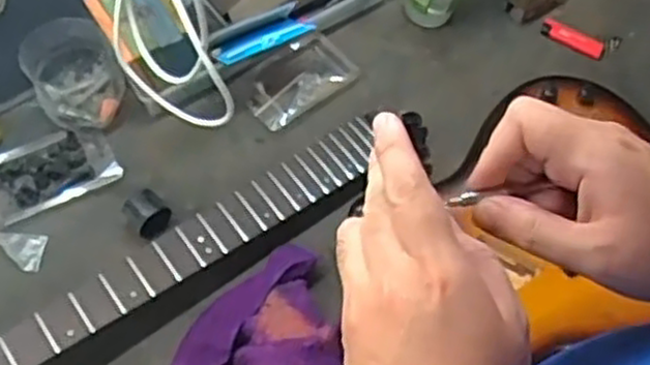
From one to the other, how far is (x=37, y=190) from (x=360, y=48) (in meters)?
0.402

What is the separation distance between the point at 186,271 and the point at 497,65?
46.2 cm

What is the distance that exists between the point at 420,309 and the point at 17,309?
574mm

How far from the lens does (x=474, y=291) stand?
0.354 meters

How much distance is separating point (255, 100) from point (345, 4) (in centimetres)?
17.3

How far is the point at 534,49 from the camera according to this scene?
0.988 m

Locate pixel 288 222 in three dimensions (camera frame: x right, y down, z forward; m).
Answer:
(-0.038, 0.042, 0.835)

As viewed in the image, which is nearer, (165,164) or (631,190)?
(631,190)

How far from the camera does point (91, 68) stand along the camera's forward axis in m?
0.926

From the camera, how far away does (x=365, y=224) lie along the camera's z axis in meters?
0.397

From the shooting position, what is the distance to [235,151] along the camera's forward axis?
0.910 m

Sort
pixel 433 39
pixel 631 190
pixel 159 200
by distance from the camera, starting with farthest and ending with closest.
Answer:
pixel 433 39 → pixel 159 200 → pixel 631 190

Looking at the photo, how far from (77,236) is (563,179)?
60.4 cm

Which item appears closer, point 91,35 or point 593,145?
point 593,145

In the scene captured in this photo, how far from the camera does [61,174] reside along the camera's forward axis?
87.2 cm

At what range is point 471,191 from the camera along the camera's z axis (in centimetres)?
41.2

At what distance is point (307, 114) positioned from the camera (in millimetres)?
919

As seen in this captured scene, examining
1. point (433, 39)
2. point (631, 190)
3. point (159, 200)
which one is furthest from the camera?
point (433, 39)

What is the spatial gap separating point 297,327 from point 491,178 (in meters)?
0.390

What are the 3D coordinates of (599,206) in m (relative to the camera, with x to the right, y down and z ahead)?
(0.135, 0.012, 0.383)

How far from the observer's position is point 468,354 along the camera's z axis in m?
0.344

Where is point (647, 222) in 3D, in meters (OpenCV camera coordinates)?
(0.155, 0.019, 0.374)
